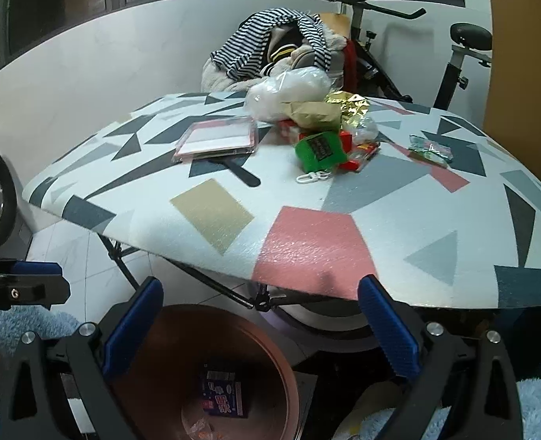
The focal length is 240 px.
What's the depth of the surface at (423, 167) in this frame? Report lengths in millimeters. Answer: 236
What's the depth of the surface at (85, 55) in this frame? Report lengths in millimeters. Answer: 687
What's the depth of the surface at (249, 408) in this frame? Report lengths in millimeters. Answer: 352
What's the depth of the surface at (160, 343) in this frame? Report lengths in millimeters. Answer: 310
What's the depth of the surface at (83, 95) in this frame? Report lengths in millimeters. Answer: 797
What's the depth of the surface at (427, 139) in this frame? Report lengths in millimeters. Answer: 280
